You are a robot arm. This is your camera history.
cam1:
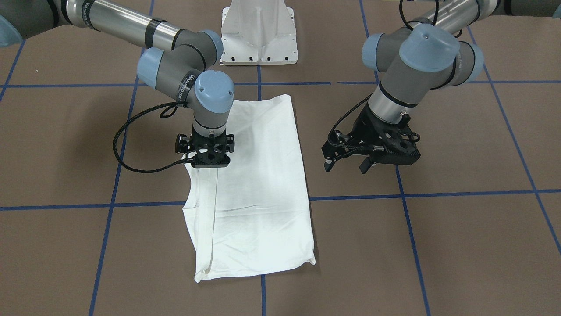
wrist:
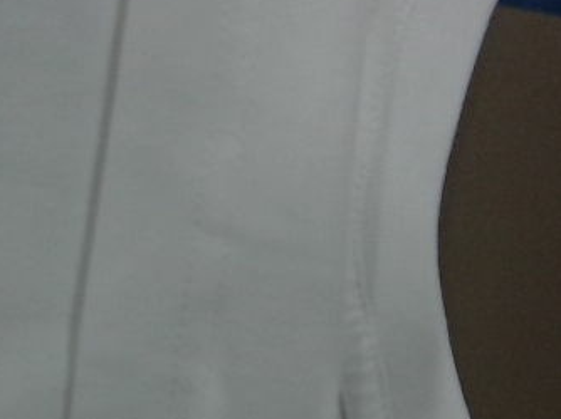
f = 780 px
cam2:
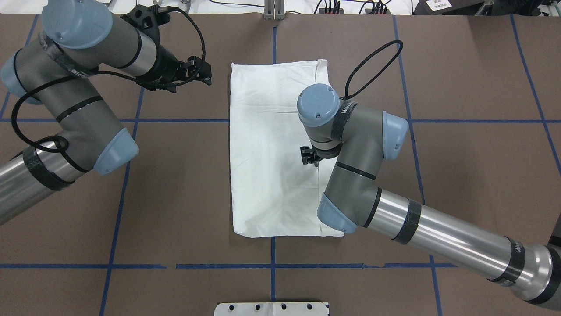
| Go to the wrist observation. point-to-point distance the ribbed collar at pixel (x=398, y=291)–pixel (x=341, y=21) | 5 centimeters |
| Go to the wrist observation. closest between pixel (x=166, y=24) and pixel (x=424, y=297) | pixel (x=166, y=24) |
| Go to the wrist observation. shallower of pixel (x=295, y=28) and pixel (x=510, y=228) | pixel (x=295, y=28) |
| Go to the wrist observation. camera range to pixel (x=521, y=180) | 17 centimeters |
